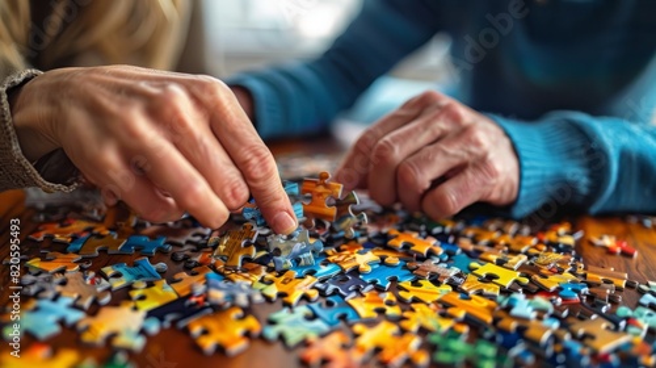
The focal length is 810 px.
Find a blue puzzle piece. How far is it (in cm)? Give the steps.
Location: (49, 317)
Edges: (3, 333), (80, 310)
Span in the image = √((80 − 3)² + (333 − 310)²) = 80 px
True span ≈ 2.6 cm
Distance = focal length × true span / span in the image = 810 × 2.6 / 80 = 26.3 cm
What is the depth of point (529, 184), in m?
0.376
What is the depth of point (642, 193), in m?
0.388
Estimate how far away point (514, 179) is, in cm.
37.5
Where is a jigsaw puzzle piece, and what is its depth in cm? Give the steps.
Location: (117, 327)
Edges: (78, 327), (158, 326)
Span in the image = √((158 − 78)² + (327 − 326)²) = 80 px
True span ≈ 2.6 cm
Distance = focal length × true span / span in the image = 810 × 2.6 / 80 = 26.3 cm
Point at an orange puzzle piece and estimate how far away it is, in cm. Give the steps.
Location: (225, 330)
Edges: (190, 333), (261, 327)
Span in the image = √((261 − 190)² + (333 − 327)²) = 71 px
True span ≈ 2.3 cm
Distance = focal length × true span / span in the image = 810 × 2.3 / 71 = 26.2 cm
